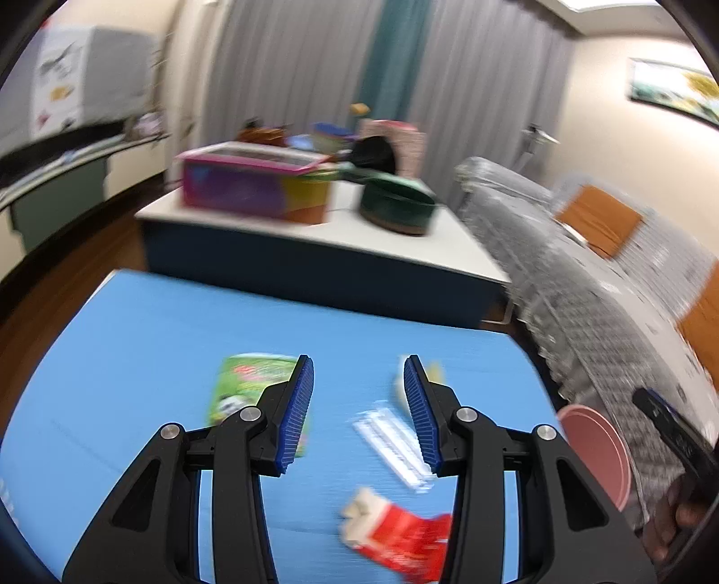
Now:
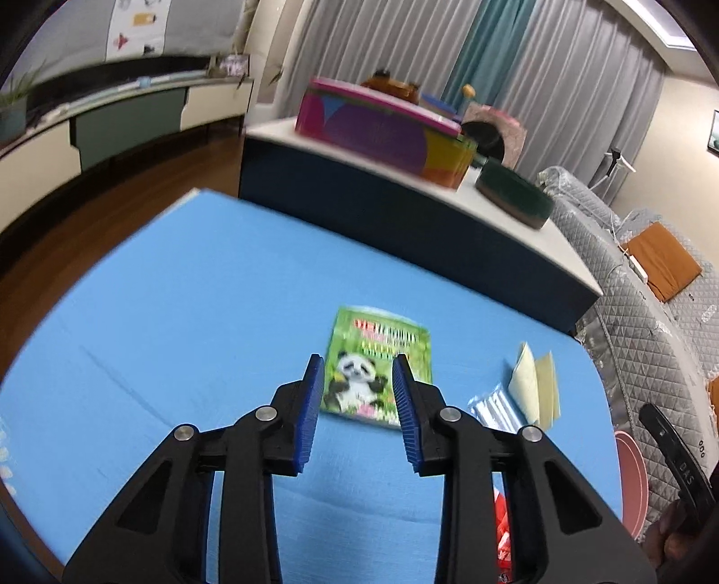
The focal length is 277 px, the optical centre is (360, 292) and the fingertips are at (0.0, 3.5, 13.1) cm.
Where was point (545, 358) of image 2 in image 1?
[433, 365]
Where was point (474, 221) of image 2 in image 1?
[339, 250]
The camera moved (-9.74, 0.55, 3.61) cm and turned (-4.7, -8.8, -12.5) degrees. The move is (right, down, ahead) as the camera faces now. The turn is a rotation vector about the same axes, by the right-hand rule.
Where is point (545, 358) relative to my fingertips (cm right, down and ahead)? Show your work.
In image 1: (433, 365)
Lens distortion: too large to triangulate
Depth ≈ 24.7 cm
Right of the camera ≈ 20.3 cm
Down from the camera ≈ 7.1 cm
Offset = (right, down, depth) - fingertips = (20.3, 7.1, 24.7) - (0.0, 3.5, 13.1) = (20.3, 3.6, 11.6) cm
Between the fingers? no
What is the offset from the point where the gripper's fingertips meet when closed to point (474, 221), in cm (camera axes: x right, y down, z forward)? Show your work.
In image 1: (339, 250)
Lens distortion: too large to triangulate
Depth ≈ 31.3 cm
Right of the camera ≈ 14.1 cm
Down from the camera ≈ -8.8 cm
Offset = (right, down, depth) - fingertips = (14.1, -8.8, 31.3) - (0.0, 3.5, 13.1) = (14.1, -12.3, 18.2) cm
Between the fingers? no
